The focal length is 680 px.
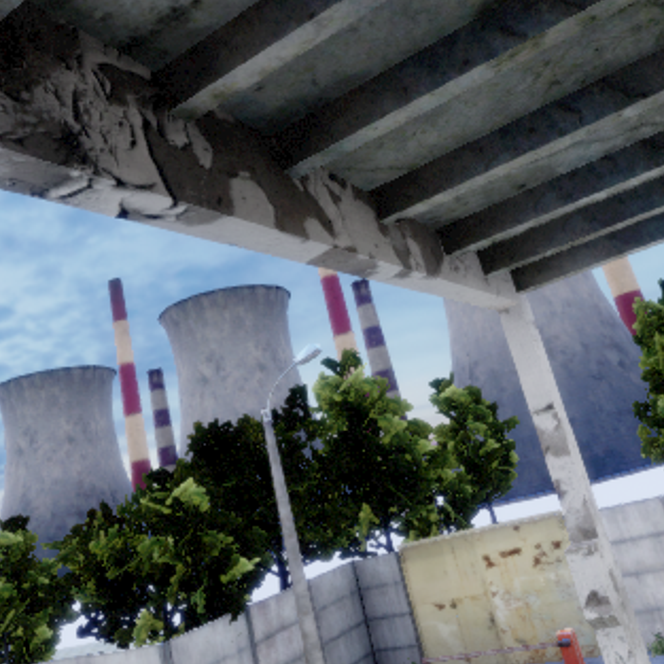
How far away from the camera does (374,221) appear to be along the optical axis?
540 centimetres

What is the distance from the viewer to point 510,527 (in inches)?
850

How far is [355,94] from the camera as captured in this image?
415 cm

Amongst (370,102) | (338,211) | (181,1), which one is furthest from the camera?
(338,211)

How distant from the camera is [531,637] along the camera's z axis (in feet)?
69.2

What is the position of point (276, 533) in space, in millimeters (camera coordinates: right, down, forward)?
(-1694, 6303, 22943)

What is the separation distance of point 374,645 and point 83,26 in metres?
23.9

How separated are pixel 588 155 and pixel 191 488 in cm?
1805

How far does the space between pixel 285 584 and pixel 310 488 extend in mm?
4281

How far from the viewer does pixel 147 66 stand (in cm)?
366

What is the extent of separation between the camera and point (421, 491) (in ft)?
89.2

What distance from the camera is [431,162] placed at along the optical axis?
17.2ft

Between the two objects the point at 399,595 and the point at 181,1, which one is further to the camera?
the point at 399,595

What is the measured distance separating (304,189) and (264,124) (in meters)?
0.52

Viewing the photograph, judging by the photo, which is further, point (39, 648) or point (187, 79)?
point (39, 648)

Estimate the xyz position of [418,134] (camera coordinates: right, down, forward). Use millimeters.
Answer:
(649, -1472, 4832)

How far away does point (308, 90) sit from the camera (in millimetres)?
4103

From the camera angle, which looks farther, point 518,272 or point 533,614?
point 533,614

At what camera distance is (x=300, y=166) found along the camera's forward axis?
14.5 ft

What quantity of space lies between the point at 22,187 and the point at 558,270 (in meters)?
6.35

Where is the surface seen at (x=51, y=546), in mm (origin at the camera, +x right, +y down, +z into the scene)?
(-9732, 7288, 25488)

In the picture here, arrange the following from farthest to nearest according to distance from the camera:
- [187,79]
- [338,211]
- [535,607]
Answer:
1. [535,607]
2. [338,211]
3. [187,79]

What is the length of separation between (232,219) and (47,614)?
2535cm
